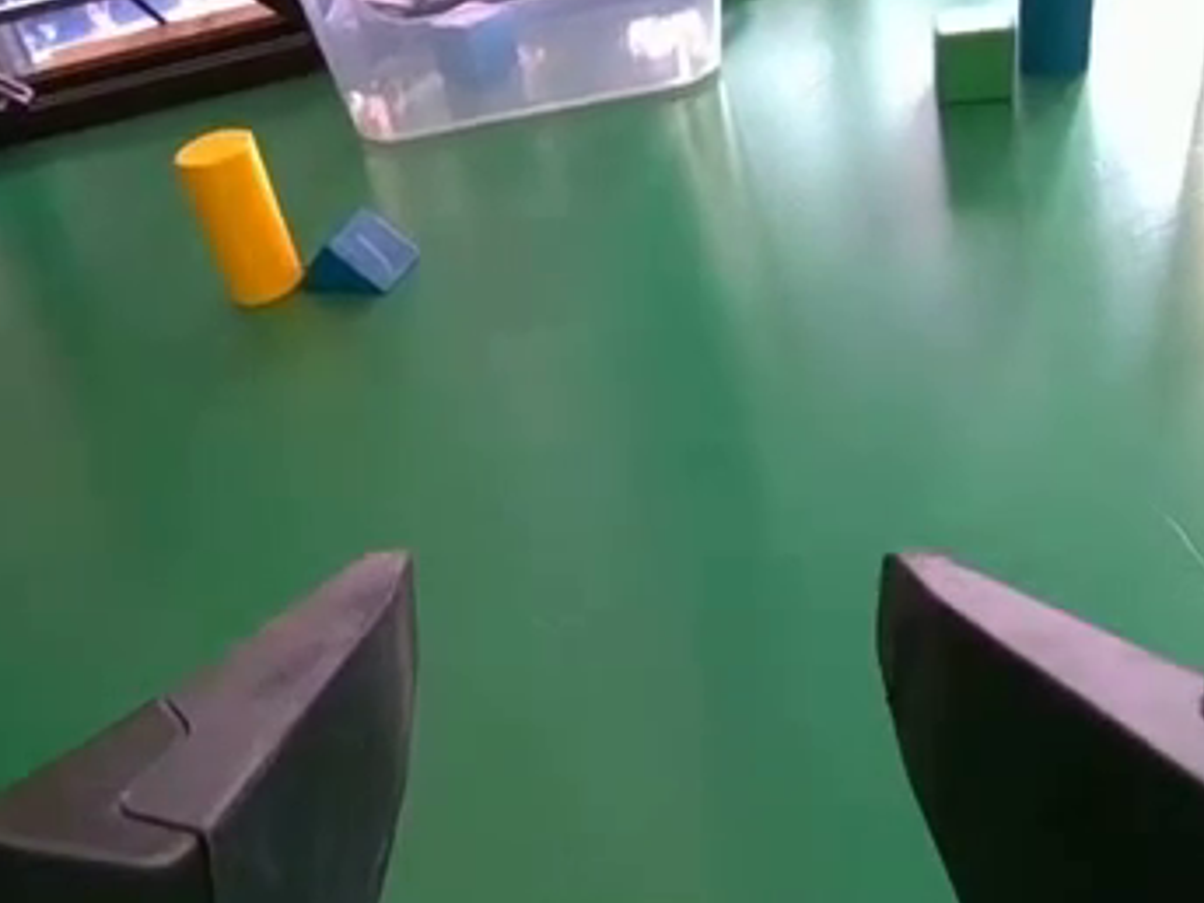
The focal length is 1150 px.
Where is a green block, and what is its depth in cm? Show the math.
Position in the image: (971, 29)
Endpoints: (974, 8), (974, 99)
Size in the image = 99 − 8 = 91 px
Actual size ≈ 3.7 cm
Depth = focal length × actual size / size in the image = 1150 × 3.7 / 91 = 46.8 cm
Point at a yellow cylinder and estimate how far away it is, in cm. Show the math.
Position in the image: (218, 166)
Endpoints: (208, 134), (270, 302)
Size in the image = √((270 − 208)² + (302 − 134)²) = 179 px
Actual size ≈ 6.7 cm
Depth = focal length × actual size / size in the image = 1150 × 6.7 / 179 = 43.0 cm
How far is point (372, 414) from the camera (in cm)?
38.0
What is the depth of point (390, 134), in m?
0.559
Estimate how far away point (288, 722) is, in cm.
7.1
